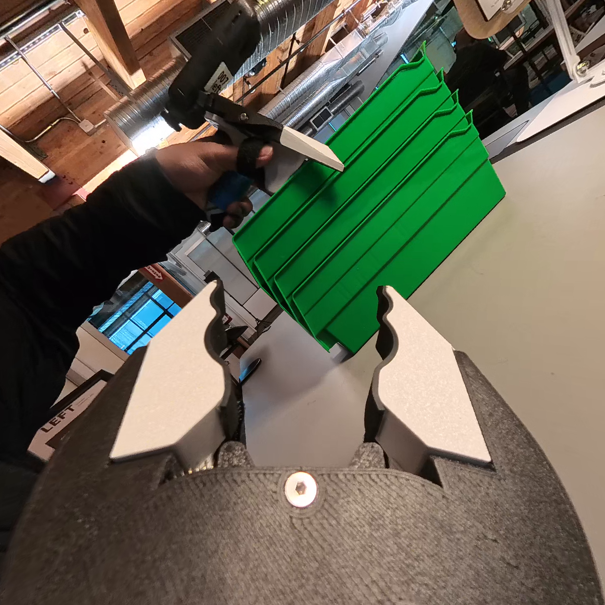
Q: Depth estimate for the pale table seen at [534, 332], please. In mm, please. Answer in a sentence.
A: In camera coordinates, the pale table seen at [534, 332] has a depth of 158 mm.
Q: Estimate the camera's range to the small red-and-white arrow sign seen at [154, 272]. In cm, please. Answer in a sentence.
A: The depth of the small red-and-white arrow sign seen at [154, 272] is 290.3 cm.
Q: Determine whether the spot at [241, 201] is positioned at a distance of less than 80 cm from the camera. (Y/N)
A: Y
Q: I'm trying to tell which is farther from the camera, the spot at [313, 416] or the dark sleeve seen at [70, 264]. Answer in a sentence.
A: In this photo, of the spot at [313, 416] and the dark sleeve seen at [70, 264], the more distant one is the dark sleeve seen at [70, 264].
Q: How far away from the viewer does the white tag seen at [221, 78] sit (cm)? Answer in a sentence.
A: Along the camera's viewing axis, the white tag seen at [221, 78] is 27.6 cm out.
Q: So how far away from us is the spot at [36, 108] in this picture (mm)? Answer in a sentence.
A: The camera sees the spot at [36, 108] at a depth of 2445 mm.
